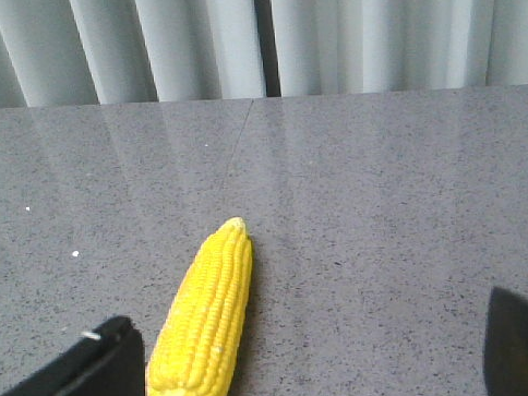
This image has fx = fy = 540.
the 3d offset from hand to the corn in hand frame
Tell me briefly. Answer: I'd say 3 inches to the left, 5 inches down and 6 inches forward.
